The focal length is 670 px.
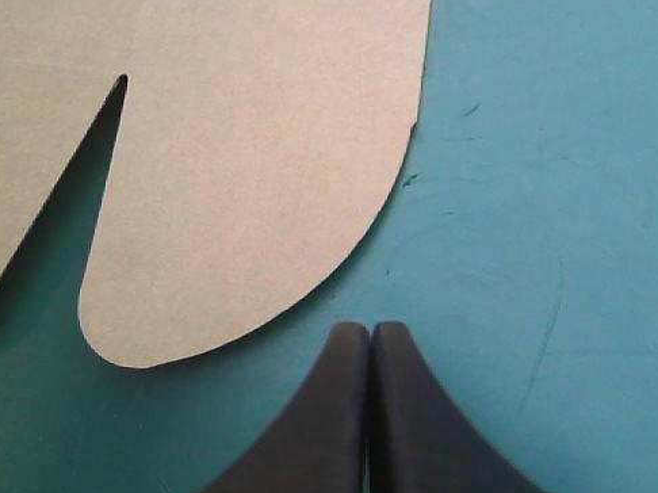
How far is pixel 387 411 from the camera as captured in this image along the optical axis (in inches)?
3.58

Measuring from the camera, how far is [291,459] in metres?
0.078

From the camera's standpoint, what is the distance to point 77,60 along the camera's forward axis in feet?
0.715

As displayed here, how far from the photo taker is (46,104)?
21.5cm

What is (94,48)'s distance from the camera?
21.7 cm

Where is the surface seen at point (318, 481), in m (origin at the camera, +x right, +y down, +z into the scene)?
(-0.001, 0.025, 0.074)

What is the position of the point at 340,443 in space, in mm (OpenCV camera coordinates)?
(1, 23, 82)

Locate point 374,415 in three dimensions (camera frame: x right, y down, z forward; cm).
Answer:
(0.7, 2.5, 10.0)

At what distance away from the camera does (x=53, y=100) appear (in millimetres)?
215

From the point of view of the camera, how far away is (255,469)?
0.251 feet

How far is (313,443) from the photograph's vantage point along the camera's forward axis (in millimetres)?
82

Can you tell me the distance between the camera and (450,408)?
91 mm
